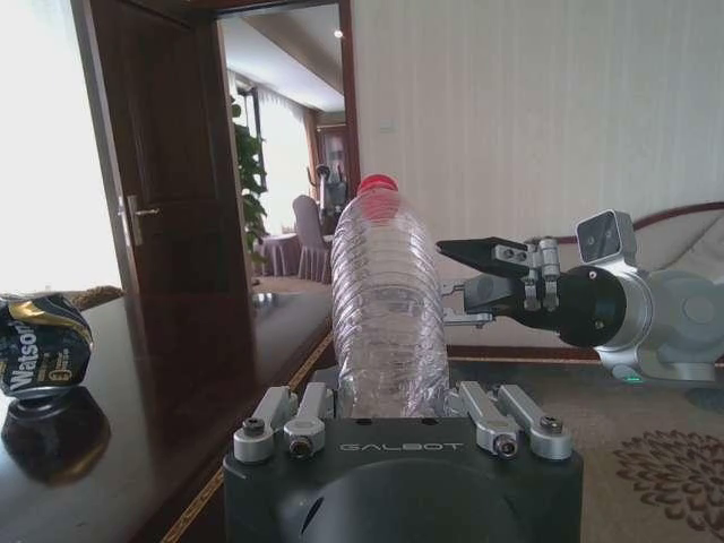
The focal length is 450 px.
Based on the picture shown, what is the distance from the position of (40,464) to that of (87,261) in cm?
222.4

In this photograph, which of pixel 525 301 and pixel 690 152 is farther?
pixel 690 152

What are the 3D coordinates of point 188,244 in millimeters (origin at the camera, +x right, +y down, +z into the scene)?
(-970, -173, 2467)

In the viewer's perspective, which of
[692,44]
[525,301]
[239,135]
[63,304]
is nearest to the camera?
[525,301]

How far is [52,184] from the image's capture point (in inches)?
85.41

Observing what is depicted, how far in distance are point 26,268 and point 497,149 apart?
2579mm

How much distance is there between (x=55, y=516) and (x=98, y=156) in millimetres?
2202

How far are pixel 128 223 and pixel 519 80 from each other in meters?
2.091

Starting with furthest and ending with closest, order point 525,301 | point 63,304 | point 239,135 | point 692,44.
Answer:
point 239,135 → point 692,44 → point 63,304 → point 525,301

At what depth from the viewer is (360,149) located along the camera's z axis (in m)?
2.582

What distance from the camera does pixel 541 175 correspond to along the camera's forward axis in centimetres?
241.2

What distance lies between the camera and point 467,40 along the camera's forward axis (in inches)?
91.87

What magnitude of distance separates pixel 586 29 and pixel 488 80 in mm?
514

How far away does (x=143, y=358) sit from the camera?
21.45 inches

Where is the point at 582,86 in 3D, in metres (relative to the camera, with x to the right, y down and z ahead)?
(1.119, -0.972, 2.273)

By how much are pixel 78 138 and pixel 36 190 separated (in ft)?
1.251

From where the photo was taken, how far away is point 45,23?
78.26 inches

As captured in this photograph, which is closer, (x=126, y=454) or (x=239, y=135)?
(x=126, y=454)

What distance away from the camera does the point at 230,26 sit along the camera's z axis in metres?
2.647

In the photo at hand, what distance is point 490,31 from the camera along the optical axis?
229.9cm

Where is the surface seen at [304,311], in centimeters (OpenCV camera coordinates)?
(-9.4, 5.7, 71.4)

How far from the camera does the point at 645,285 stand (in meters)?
0.363

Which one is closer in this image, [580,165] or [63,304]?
[63,304]
